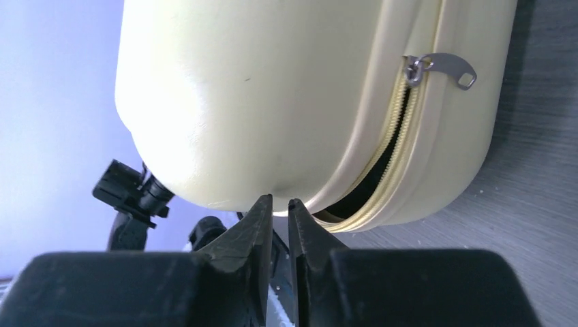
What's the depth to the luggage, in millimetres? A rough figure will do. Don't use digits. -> one hundred forty-two millimetres
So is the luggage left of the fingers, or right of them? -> right
